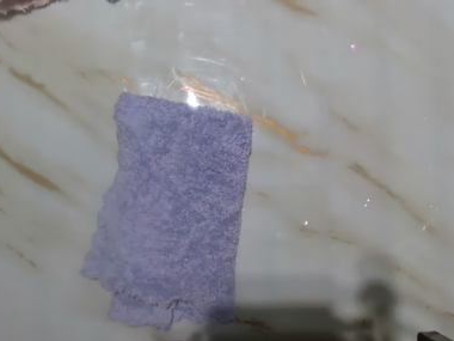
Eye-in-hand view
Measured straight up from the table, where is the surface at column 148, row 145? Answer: Relative to the table, the height of the surface at column 148, row 145 is 3 cm.
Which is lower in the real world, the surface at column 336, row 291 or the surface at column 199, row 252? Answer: The one that's lower is the surface at column 336, row 291.
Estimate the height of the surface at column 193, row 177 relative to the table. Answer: Measured up from the table, the surface at column 193, row 177 is at 3 cm.
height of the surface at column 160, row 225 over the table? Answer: Relative to the table, the height of the surface at column 160, row 225 is 3 cm.
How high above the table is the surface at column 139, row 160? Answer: Measured up from the table, the surface at column 139, row 160 is at 3 cm.
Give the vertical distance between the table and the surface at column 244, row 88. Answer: Relative to the table, the height of the surface at column 244, row 88 is 0 cm.
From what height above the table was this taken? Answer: The lens's height over the table is 43 cm.
